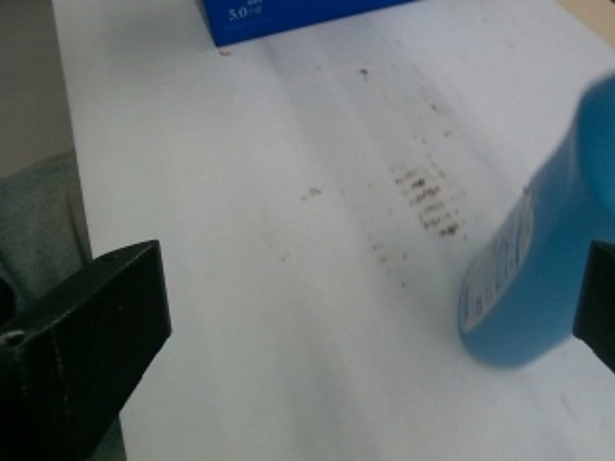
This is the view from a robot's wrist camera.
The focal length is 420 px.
How far off is the surface at (179, 377) from the surface at (2, 219)?
Options: 7 cm | 14 cm | 29 cm
29 cm
How far off is the surface at (10, 281) from the surface at (573, 139)?
Options: 44 cm | 136 cm | 78 cm | 237 cm
44 cm
How far off is the blurred bottle at (589, 210) from the surface at (4, 50)?
Options: 81 cm | 53 cm | 189 cm | 124 cm
189 cm
How far off is the surface at (389, 294) from the surface at (293, 369)?
Options: 34 cm | 8 cm | 16 cm
8 cm
What's the distance from my viewpoint to the blurred bottle at (589, 210)?
Options: 13 cm | 7 cm | 24 cm | 43 cm
13 cm
